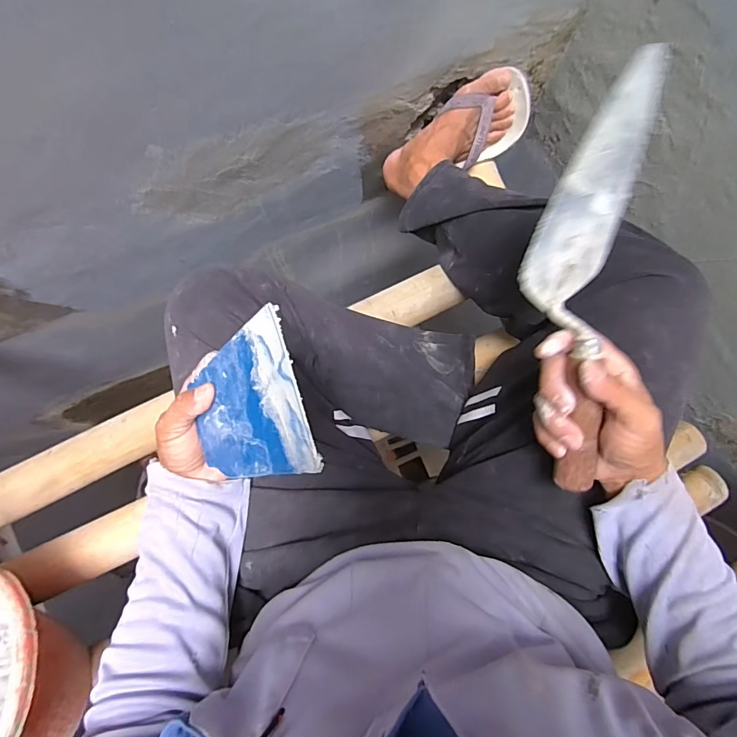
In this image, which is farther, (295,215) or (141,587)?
(295,215)

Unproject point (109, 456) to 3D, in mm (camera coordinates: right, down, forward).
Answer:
(-311, 105, 547)

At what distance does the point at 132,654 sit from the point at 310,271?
871 millimetres

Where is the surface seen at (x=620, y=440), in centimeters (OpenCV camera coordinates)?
(18.5, 5.2, 30.7)

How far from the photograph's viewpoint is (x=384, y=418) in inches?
19.79

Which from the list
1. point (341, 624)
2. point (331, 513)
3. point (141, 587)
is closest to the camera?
point (341, 624)

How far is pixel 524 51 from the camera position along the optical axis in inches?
22.73

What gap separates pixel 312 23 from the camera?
422 millimetres

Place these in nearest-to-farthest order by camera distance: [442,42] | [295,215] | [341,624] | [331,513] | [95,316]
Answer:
[341,624] → [331,513] → [442,42] → [295,215] → [95,316]

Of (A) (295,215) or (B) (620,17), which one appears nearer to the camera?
(B) (620,17)

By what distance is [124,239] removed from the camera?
63.5 cm

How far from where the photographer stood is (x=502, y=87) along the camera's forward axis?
0.580 meters

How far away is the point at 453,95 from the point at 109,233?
512mm

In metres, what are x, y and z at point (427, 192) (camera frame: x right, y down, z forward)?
(0.082, -0.240, 0.577)

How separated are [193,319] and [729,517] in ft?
3.091

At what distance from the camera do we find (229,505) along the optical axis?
412 mm

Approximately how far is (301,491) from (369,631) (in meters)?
0.154

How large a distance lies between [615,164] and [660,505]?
25.5cm

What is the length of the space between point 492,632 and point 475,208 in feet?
1.432

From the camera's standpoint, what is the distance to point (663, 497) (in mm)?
322

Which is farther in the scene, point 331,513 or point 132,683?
point 331,513

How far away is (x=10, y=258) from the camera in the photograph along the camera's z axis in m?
0.577

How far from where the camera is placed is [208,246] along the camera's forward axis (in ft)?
2.462
